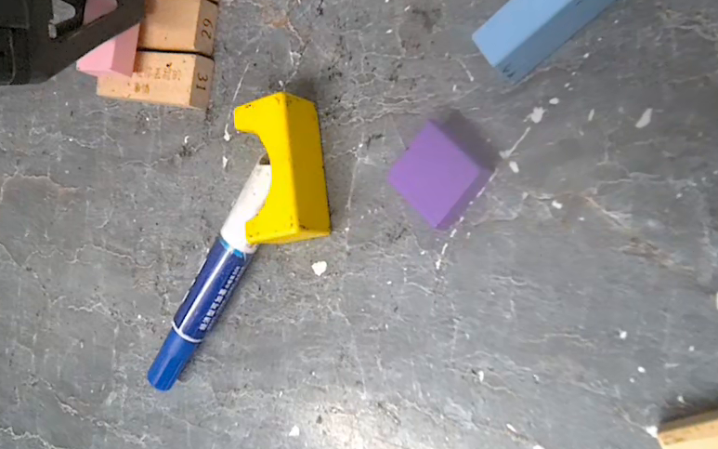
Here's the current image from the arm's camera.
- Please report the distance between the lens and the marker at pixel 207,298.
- 29.6 cm.
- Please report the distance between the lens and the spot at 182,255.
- 32.7 cm.
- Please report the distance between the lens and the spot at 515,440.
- 24.2 cm.
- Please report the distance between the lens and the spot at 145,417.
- 33.7 cm.
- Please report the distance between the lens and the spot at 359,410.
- 27.4 cm.
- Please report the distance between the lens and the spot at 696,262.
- 21.5 cm.
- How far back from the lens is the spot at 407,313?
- 26.4 cm.
